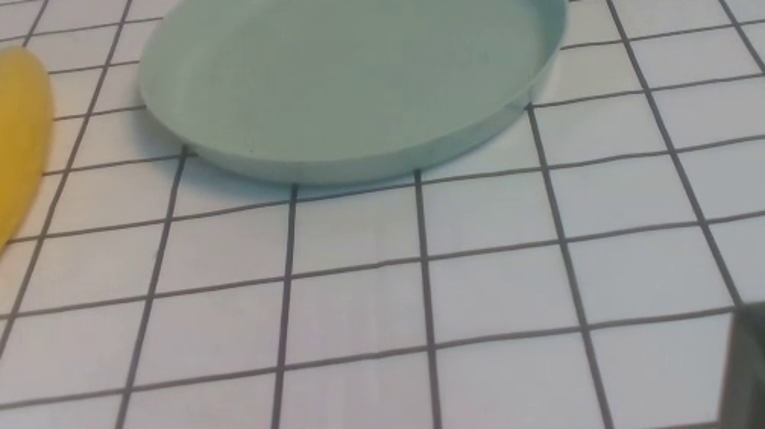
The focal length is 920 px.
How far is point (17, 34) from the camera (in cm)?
48.2
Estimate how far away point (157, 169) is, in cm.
38.0
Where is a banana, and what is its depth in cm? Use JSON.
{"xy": [6, 87], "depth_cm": 37.9}
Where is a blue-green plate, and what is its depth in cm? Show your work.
Pixel: (354, 56)
Edge pixels: (140, 87), (565, 27)
Span in the image = sqrt((565 - 140)**2 + (87 - 27)**2) = 429 px
True span ~ 18.3 cm
Depth = focal length * true span / span in the image = 920 * 18.3 / 429 = 39.2 cm
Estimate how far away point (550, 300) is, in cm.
30.3
